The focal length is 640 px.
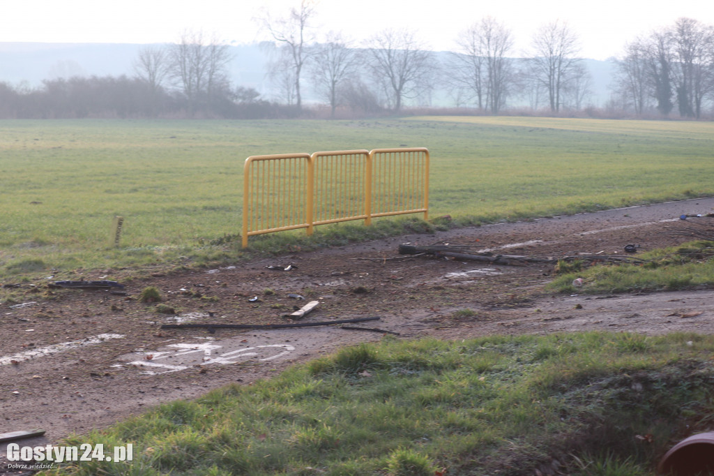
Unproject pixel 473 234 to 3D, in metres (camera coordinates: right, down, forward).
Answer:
(2.04, -0.05, 11.15)

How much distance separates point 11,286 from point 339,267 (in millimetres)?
4073

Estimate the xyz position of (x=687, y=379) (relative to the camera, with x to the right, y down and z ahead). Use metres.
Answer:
(2.17, 0.93, 4.19)

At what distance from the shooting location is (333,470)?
143 inches

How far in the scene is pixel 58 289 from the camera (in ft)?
24.2

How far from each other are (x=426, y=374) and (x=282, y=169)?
19.4m

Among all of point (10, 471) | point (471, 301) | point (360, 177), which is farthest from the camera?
point (360, 177)

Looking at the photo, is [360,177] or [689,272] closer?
[689,272]

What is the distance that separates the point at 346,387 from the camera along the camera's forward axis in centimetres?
468

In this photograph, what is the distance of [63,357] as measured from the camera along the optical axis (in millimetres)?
5371

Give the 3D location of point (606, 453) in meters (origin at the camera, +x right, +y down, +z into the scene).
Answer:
(1.50, 1.29, 3.83)

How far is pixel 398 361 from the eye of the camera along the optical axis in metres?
5.06

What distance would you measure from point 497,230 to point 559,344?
21.8 feet

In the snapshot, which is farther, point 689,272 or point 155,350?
point 689,272

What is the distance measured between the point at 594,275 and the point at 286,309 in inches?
142

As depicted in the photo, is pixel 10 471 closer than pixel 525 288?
Yes

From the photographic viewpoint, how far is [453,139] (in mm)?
43812

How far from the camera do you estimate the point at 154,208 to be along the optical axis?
14.4 meters

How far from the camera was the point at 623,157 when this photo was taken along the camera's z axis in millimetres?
30500

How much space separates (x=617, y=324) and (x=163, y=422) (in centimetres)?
393

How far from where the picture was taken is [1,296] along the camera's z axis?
23.4 ft

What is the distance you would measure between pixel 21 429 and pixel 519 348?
11.9ft

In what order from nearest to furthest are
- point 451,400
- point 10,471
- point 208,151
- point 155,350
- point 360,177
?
point 10,471 < point 451,400 < point 155,350 < point 360,177 < point 208,151
